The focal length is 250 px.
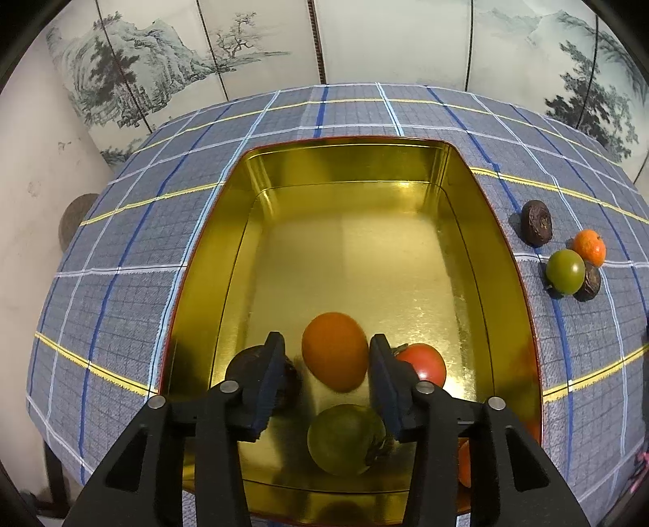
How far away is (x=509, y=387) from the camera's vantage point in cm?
9.7

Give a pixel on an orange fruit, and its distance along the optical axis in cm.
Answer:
(335,351), 11.3 cm

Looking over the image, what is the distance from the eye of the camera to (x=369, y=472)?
0.332 ft

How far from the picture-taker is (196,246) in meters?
0.131

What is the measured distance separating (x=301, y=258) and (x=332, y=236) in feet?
0.094

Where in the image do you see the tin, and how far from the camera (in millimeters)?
[507, 260], 108 millimeters

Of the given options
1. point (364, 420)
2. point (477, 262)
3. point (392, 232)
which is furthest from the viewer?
point (392, 232)

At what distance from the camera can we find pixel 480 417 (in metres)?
0.061

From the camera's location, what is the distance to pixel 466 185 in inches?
5.90

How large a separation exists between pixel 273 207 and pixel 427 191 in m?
0.138

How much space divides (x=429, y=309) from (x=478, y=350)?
0.139ft

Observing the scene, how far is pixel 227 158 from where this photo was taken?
0.277 metres

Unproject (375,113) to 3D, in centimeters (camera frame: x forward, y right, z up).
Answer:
(30.4, 7.3, 23.5)

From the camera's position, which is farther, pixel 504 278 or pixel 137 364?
pixel 137 364

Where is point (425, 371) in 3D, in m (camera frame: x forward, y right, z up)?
(0.104, 0.047, -0.046)

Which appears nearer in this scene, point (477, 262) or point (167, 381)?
point (167, 381)

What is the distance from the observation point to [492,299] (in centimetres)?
12.8

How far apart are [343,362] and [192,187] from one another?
264mm

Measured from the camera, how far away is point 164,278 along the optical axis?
0.617 feet
